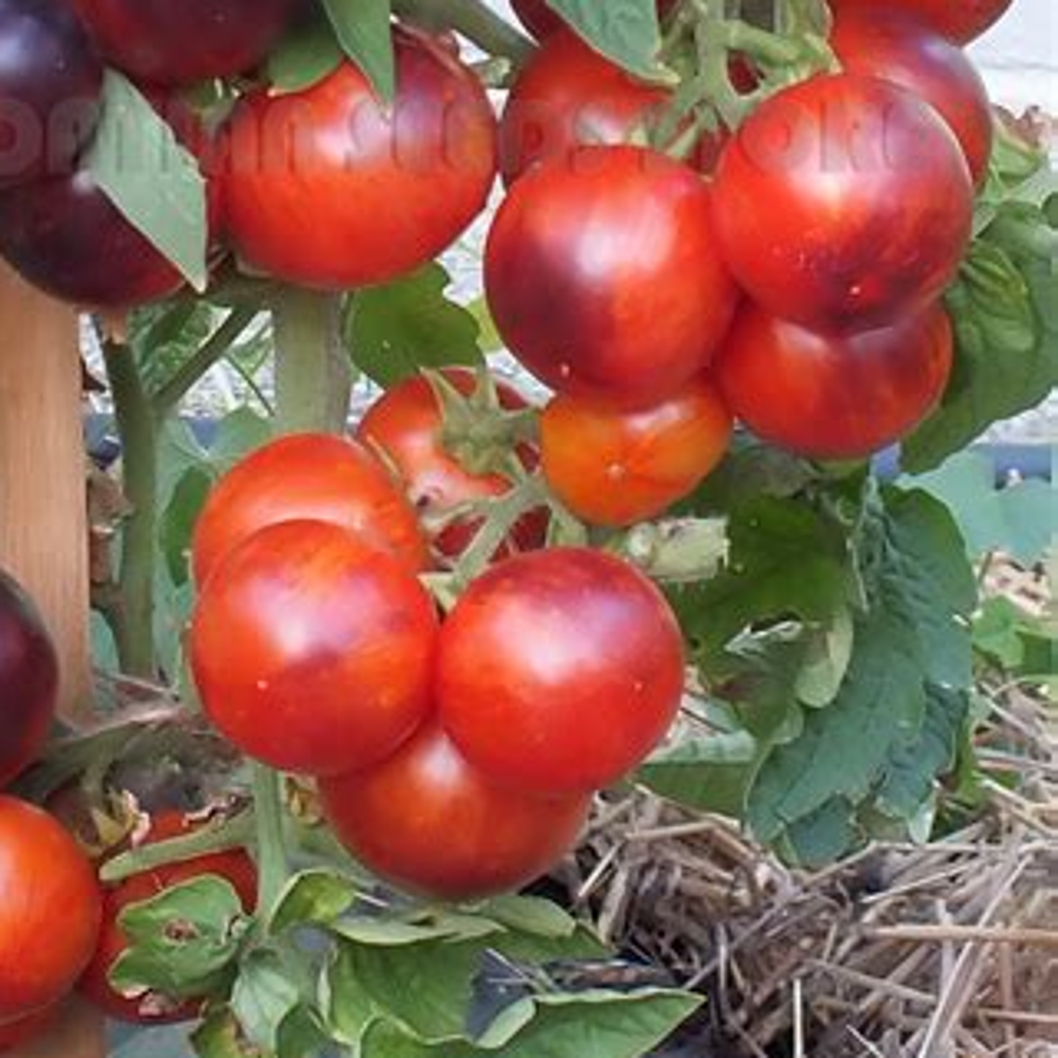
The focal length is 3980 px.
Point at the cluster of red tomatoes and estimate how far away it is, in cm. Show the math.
Pixel: (408, 672)
Opposite edges: (236, 467), (586, 805)
Apparent span = √((586 - 236)² + (805 - 467)²) = 487 px
Physical span ≈ 10.4 cm
Distance = focal length × physical span / apparent span = 3980 × 10.4 / 487 = 85.0 cm
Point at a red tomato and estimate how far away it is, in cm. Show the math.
Pixel: (358, 170)
Opposite edges: (229, 233), (490, 107)
Apparent span = √((490 - 229)² + (233 - 107)²) = 290 px
Physical span ≈ 6.3 cm
Distance = focal length × physical span / apparent span = 3980 × 6.3 / 290 = 86.5 cm
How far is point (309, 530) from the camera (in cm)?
85.8
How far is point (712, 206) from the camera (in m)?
0.828
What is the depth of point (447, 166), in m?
0.864
